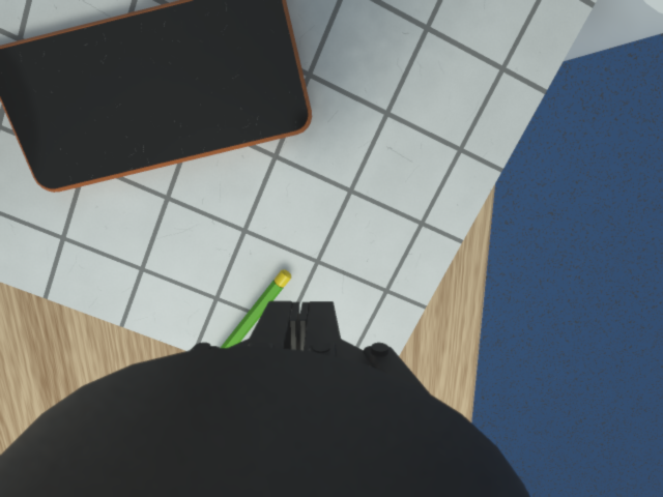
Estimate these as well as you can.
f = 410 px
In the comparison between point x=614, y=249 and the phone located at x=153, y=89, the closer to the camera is the phone located at x=153, y=89.
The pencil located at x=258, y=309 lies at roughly 24 cm from the camera.
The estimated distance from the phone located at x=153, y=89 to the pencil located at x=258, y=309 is 13 cm.
